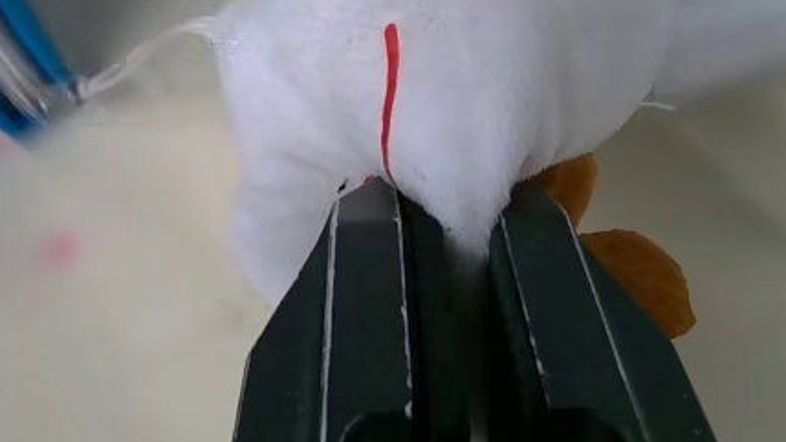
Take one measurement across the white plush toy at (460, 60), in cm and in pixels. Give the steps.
True size: about 6.4 cm
Edge pixels: (232, 113), (669, 13)
Size in pixels = sqrt((669 - 232)^2 + (113 - 13)^2) = 448 px
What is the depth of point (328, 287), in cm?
6.7
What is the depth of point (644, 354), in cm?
6.3
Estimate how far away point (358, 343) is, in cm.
6.2
